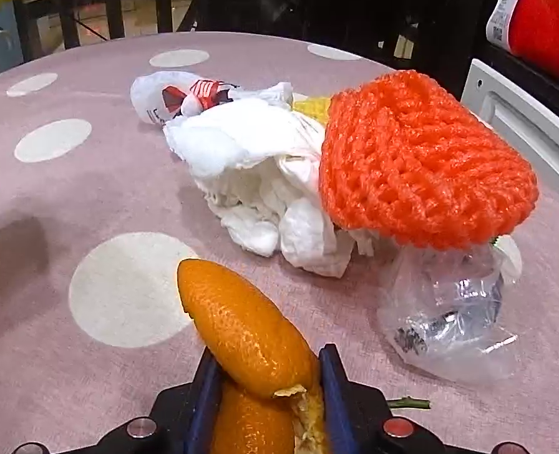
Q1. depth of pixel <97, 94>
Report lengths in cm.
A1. Close to 33.9 centimeters.

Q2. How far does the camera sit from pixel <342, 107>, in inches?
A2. That's 5.7 inches.

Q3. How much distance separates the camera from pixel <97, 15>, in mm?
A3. It's roughly 873 millimeters from the lens.

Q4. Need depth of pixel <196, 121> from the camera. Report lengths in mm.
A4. I'd say 174 millimeters.

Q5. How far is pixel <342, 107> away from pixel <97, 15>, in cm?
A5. Straight line: 106.0 centimeters.

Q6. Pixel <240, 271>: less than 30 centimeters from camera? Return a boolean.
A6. True

